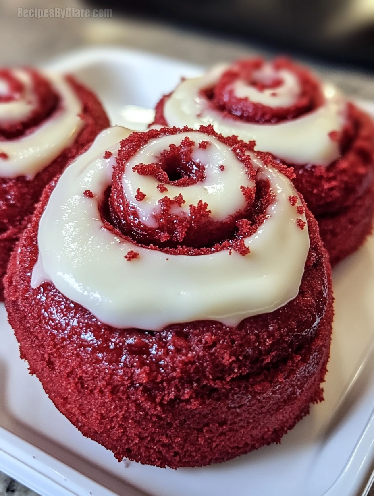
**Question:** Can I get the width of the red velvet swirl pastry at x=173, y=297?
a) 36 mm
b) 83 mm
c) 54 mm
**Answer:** b

